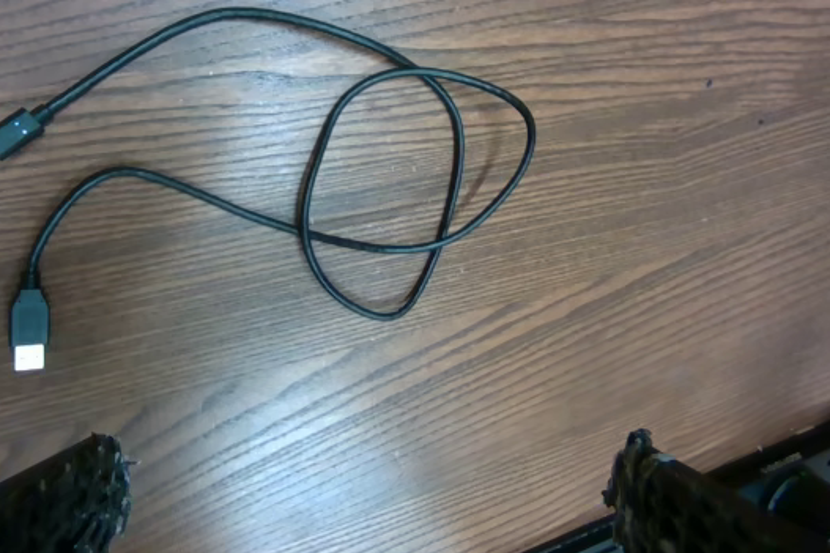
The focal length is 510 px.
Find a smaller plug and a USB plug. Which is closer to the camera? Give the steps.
Smaller plug: pixel (29, 314), depth ≈ 23.8 cm
USB plug: pixel (11, 134), depth ≈ 21.5 cm
Compare the depths: 21.5 < 23.8
Closer to the camera: USB plug
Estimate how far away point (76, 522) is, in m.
0.082
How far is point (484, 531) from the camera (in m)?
0.376
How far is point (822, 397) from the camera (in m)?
0.465
